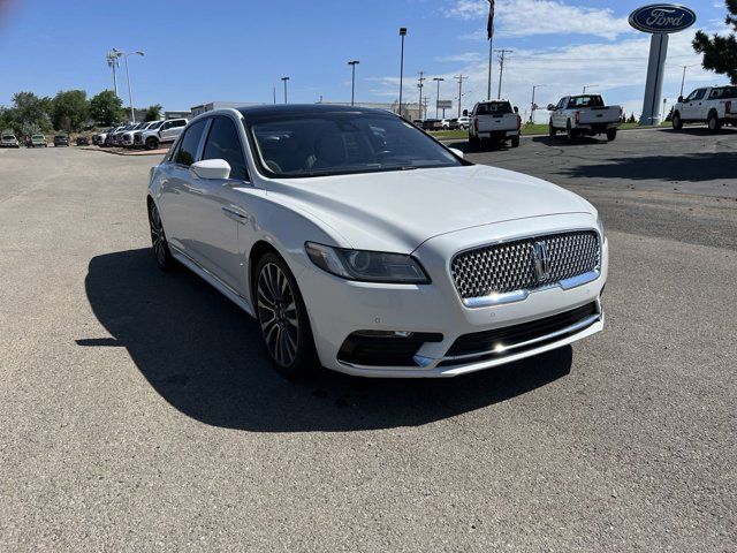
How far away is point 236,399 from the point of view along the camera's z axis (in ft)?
11.6

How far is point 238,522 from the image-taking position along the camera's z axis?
247 cm

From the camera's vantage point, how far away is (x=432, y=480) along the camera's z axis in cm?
273

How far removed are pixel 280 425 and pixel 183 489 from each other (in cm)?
66

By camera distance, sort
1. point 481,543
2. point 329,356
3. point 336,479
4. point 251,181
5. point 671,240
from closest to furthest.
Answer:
point 481,543 → point 336,479 → point 329,356 → point 251,181 → point 671,240

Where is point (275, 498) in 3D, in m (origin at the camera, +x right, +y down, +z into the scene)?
(-0.40, 0.96, 2.63)

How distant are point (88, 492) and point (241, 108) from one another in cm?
330

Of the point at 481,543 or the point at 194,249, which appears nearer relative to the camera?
the point at 481,543

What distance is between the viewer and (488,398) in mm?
3471

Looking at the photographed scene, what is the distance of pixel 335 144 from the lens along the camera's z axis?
4562 millimetres

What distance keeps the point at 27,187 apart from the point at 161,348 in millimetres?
15132

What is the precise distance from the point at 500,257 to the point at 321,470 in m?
1.38

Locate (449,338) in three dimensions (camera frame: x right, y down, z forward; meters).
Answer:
(0.41, 0.31, 3.08)

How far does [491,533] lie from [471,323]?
1.03 meters

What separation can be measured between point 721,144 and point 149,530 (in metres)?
25.1

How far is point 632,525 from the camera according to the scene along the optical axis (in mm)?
2404

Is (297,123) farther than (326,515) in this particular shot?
Yes

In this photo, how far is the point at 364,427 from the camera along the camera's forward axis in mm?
3195

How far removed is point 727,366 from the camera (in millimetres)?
3820

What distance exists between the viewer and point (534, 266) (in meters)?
3.22

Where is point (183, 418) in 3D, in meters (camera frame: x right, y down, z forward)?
(-1.02, 0.78, 3.33)

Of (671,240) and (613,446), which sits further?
(671,240)

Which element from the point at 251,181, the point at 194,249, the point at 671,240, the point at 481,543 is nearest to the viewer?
the point at 481,543
